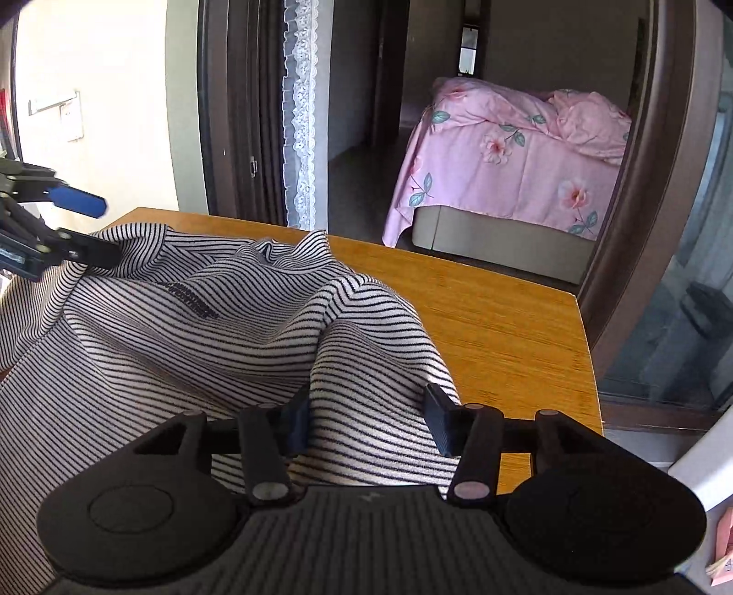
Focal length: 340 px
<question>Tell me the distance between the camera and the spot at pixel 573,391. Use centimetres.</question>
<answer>20.6 centimetres.</answer>
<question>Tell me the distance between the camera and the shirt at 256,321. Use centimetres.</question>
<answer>18.3 centimetres.</answer>
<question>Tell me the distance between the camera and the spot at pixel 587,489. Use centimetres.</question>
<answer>4.9 centimetres.</answer>
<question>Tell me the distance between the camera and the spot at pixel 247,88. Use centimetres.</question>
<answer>52.6 centimetres.</answer>
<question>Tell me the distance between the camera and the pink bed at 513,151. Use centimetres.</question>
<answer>91.5 centimetres.</answer>
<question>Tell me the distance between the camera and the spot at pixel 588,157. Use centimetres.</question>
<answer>82.7 centimetres.</answer>
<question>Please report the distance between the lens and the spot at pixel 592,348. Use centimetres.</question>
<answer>58.8 centimetres.</answer>
